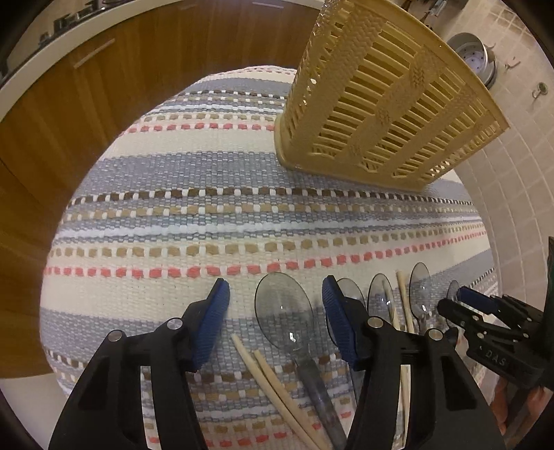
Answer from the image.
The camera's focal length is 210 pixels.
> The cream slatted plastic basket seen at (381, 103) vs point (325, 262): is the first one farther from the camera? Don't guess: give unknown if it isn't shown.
No
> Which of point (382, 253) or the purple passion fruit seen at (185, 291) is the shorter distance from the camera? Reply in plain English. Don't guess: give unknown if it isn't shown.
unknown
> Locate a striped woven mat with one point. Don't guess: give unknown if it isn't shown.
(207, 215)
